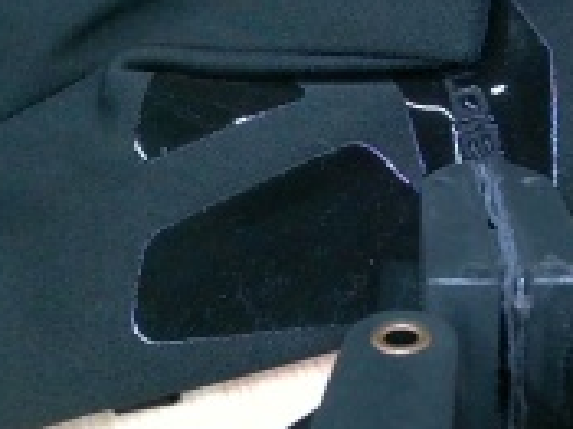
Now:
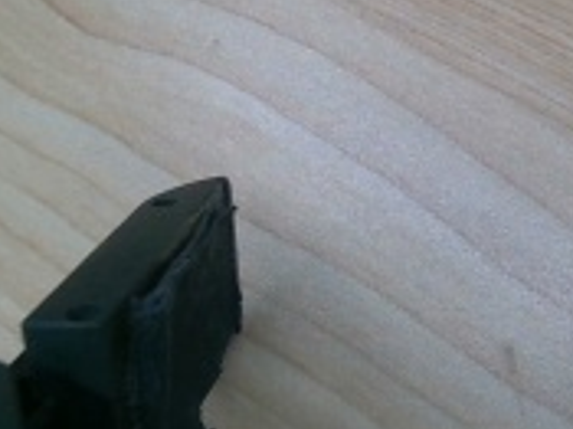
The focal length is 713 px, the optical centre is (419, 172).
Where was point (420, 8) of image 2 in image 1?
out of view
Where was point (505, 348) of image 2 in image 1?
out of view
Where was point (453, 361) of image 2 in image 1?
out of view
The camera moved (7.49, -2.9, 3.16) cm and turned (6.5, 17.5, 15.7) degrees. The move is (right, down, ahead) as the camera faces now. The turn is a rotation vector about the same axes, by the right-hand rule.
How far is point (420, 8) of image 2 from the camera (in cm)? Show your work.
Match in image 1: out of view, so can't triangulate
Depth by eye ≈ 13.3 cm
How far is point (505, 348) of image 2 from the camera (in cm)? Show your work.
Match in image 1: out of view, so can't triangulate
Depth by eye ≈ 10.2 cm
